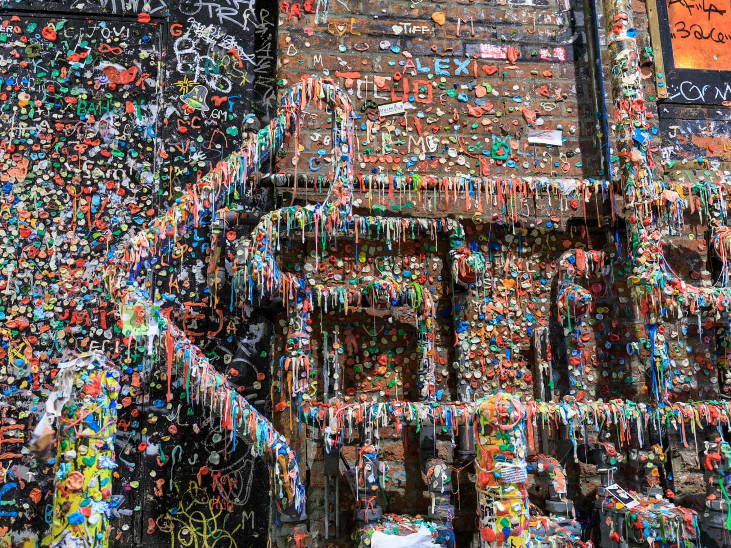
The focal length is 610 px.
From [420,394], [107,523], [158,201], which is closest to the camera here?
[107,523]

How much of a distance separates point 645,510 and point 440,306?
133 cm

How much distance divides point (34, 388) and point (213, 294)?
3.37ft

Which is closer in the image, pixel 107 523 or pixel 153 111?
pixel 107 523

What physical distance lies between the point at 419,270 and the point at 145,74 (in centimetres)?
203

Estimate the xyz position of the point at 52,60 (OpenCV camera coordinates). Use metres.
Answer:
(-1.84, -1.26, 3.62)

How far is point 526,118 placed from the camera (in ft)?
11.3

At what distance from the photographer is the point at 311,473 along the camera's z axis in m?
2.88

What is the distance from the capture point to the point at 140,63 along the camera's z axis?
3664 mm

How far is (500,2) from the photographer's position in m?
3.61

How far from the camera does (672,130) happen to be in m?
3.63

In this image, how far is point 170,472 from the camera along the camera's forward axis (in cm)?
314

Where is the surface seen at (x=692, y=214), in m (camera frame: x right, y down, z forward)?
(1.86, -0.34, 3.40)

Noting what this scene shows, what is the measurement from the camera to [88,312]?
331 cm

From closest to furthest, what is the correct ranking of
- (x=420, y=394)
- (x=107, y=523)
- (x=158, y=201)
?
(x=107, y=523), (x=420, y=394), (x=158, y=201)

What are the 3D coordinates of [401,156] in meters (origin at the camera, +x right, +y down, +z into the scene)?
(0.20, -0.64, 3.32)

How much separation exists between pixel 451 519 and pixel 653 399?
3.96ft

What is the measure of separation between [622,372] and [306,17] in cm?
262

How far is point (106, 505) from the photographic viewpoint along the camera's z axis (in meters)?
2.24

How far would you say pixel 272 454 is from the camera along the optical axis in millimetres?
2535

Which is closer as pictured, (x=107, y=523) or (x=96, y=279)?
(x=107, y=523)

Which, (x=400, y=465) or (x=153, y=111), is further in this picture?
(x=153, y=111)

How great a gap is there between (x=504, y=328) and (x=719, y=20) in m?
2.64
